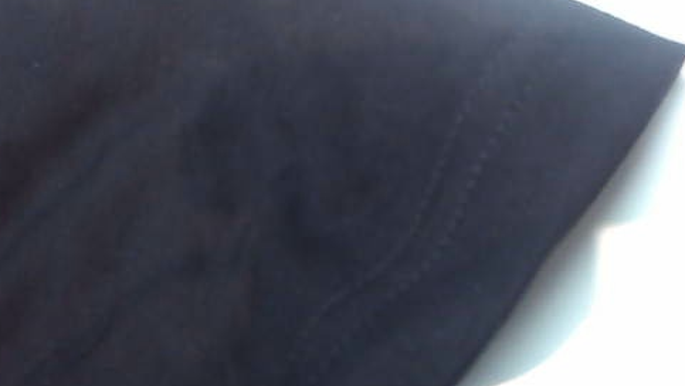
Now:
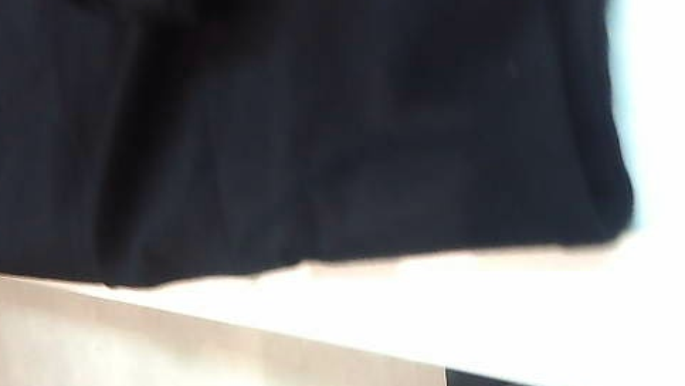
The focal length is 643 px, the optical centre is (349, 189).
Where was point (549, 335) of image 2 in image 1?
out of view
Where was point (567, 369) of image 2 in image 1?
out of view
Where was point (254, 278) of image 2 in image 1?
out of view
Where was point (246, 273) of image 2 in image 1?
out of view
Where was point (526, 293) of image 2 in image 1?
out of view
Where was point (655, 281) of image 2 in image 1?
out of view
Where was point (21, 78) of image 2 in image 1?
out of view
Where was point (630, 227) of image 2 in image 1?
out of view
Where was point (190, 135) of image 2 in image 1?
out of view
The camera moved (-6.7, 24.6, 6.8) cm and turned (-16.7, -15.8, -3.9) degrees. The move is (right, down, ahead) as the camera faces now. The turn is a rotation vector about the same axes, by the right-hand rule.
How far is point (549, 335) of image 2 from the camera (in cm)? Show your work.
In image 1: out of view, so can't triangulate
Depth by eye ≈ 13.9 cm
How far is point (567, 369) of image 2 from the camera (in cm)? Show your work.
In image 1: out of view, so can't triangulate
Depth by eye ≈ 13.7 cm
